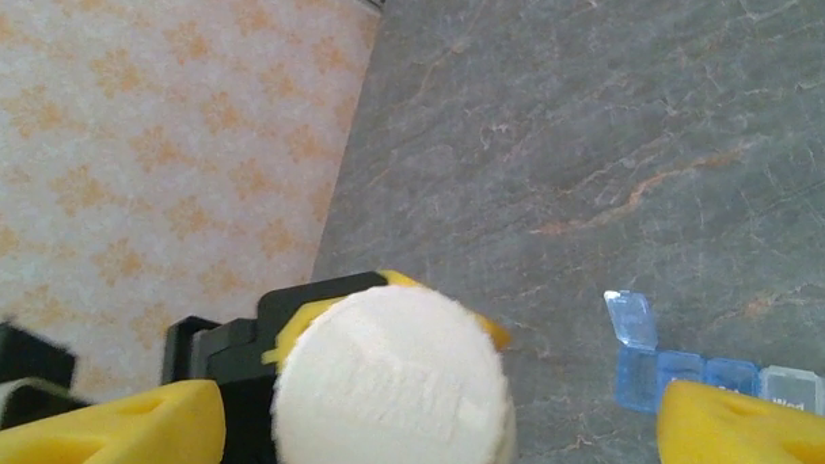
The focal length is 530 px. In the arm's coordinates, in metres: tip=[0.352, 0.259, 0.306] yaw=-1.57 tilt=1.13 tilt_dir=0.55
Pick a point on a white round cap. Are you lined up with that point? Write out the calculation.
White round cap: pixel (394, 415)
Going straight down, the gripper lands at: (441, 406)
Gap right in the image ≈ -0.003 m
Gap up in the image ≈ -0.002 m
Image right, in the arm's axes = (cos(yaw), sin(yaw)) = (cos(-1.57), sin(-1.57)) = (0.001, -1.000)
Image up, in the arm's axes = (-sin(yaw), cos(yaw)) = (1.000, 0.001)
Move = gap right × image right + gap up × image up = -0.003 × (0.001, -1.000) + (-0.002) × (1.000, 0.001) = (-0.002, 0.003) m
Goal = tip + move = (0.352, 0.259) + (-0.002, 0.003) = (0.350, 0.262) m
Distance to move = √((-0.002)² + 0.003²) = 0.004 m
Lined up (within 0.02 m)? 0.004 < 0.02, so yes
